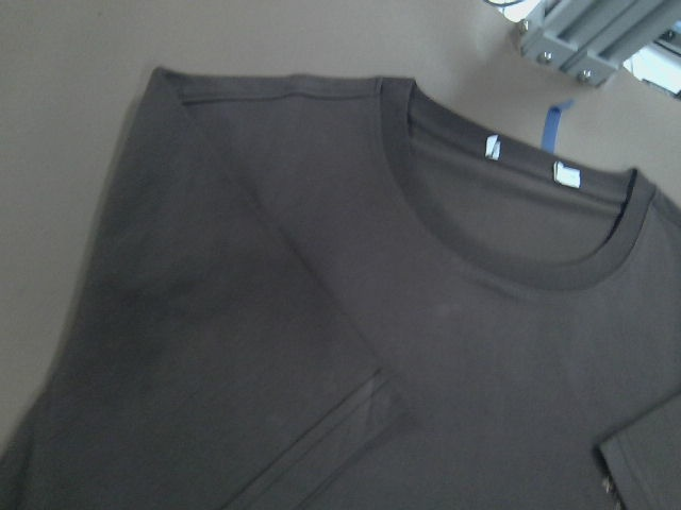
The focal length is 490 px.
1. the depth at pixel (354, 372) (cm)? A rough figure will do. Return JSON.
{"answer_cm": 25}
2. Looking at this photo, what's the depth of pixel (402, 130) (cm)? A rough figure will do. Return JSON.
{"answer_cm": 30}
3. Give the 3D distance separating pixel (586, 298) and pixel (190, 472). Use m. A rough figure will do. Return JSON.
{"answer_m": 0.24}
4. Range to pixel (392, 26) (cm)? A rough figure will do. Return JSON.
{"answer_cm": 32}
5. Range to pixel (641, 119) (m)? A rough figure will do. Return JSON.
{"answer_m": 0.36}
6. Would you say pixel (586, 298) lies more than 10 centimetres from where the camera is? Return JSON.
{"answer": true}
